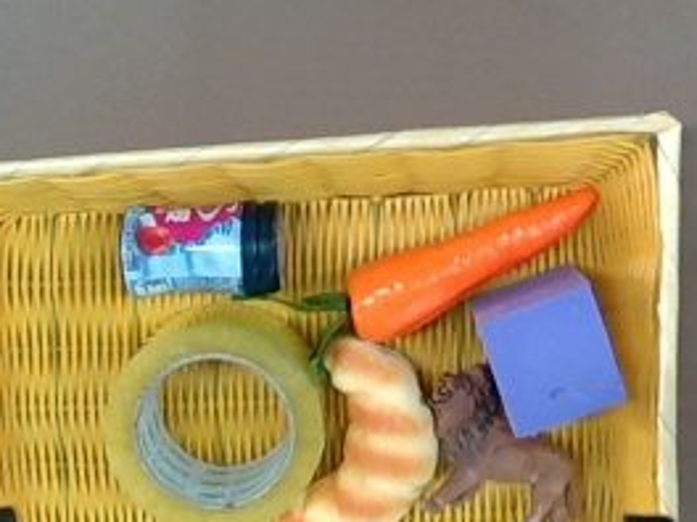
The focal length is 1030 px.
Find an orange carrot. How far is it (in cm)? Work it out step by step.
Pixel: (399, 293)
Opposite edges: (348, 312), (562, 237)
Span in the image = sqrt((562 - 348)^2 + (312 - 237)^2) = 227 px
Physical span ≈ 11.7 cm
Distance from the camera = focal length * physical span / span in the image = 1030 * 11.7 / 227 = 53.1 cm
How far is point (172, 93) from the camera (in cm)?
55.0
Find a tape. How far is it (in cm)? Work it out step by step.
Pixel: (194, 494)
Opposite edges: (106, 420), (323, 420)
Span in the image = 323 - 106 = 217 px
Physical span ≈ 11.1 cm
Distance from the camera = focal length * physical span / span in the image = 1030 * 11.1 / 217 = 52.7 cm
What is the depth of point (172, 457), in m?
0.554
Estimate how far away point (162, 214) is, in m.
0.518
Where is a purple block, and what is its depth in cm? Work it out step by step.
Pixel: (539, 322)
Opposite edges: (525, 279), (572, 419)
Span in the image = sqrt((572 - 525)^2 + (419 - 279)^2) = 148 px
Physical span ≈ 7.3 cm
Distance from the camera = focal length * physical span / span in the image = 1030 * 7.3 / 148 = 50.8 cm
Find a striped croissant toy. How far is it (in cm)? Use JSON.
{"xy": [386, 465], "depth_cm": 53.6}
